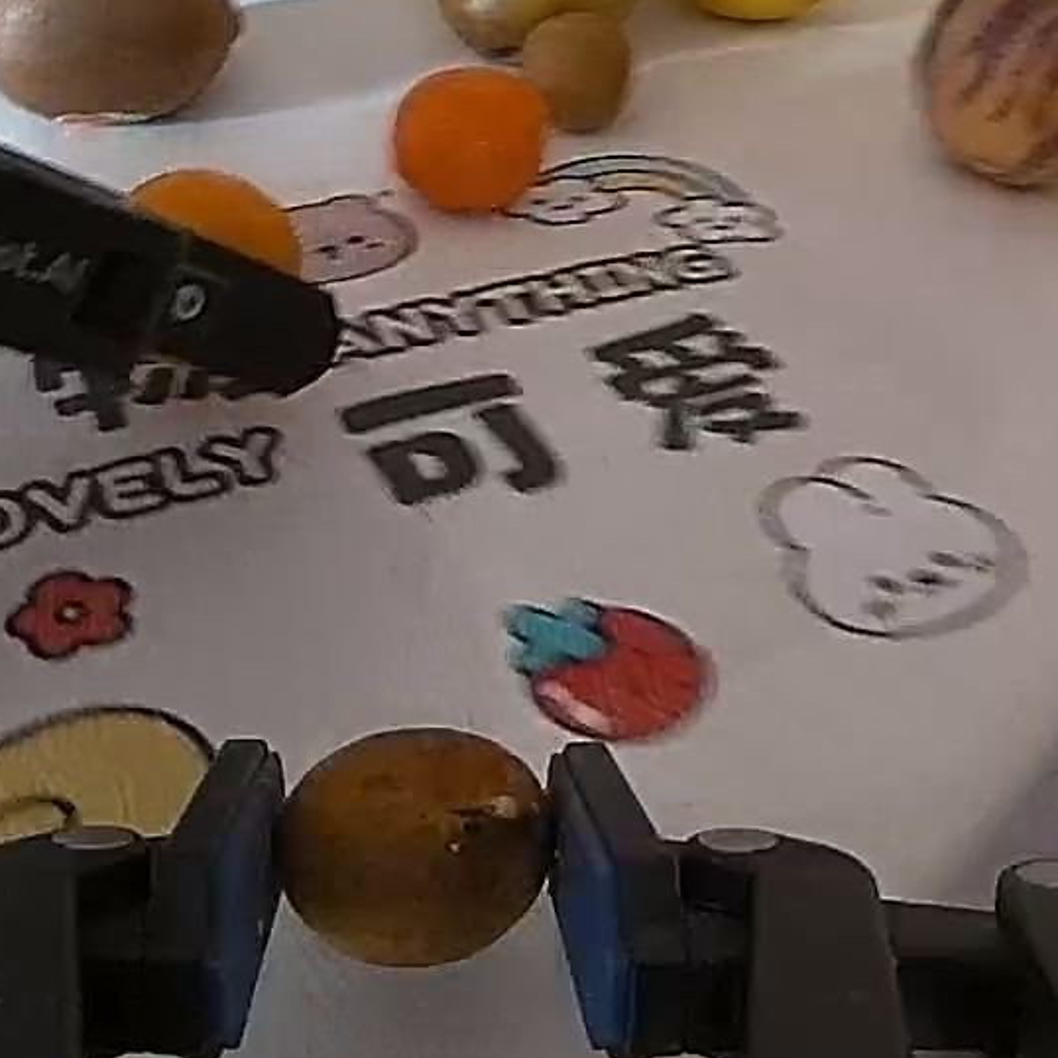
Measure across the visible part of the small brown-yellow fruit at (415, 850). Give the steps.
Physical span ≈ 2.1 cm
Edges: (415, 728), (415, 970)
Span in the image = 970 - 728 = 242 px
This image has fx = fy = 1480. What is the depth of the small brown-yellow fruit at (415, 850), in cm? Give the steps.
Depth = focal length * physical span / span in the image = 1480 * 2.1 / 242 = 12.8 cm
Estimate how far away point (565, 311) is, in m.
0.275
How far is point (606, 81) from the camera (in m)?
0.326
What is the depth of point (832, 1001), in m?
0.074
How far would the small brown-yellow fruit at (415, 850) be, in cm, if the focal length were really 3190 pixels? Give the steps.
Depth = focal length * physical span / span in the image = 3190 * 2.1 / 242 = 27.7 cm
